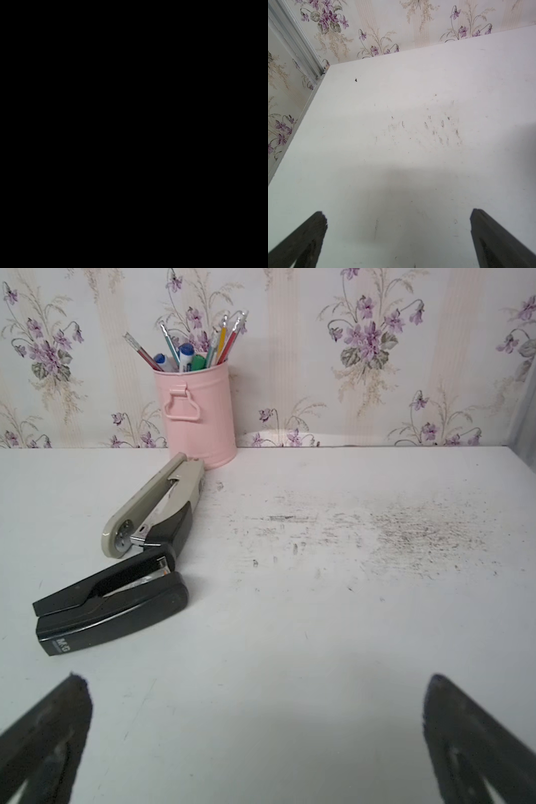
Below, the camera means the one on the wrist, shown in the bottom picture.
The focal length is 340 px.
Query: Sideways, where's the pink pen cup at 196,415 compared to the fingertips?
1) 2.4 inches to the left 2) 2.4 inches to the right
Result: 1) 2.4 inches to the left
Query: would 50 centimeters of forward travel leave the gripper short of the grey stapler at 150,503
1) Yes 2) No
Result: 2) No
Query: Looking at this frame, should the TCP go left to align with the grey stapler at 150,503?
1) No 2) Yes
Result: 2) Yes
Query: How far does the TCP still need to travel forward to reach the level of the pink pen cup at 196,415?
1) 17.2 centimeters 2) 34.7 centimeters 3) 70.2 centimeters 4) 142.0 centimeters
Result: 2) 34.7 centimeters
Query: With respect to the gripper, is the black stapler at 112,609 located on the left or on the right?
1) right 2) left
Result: 2) left
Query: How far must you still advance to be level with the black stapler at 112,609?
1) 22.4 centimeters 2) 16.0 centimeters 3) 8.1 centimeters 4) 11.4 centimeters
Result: 4) 11.4 centimeters
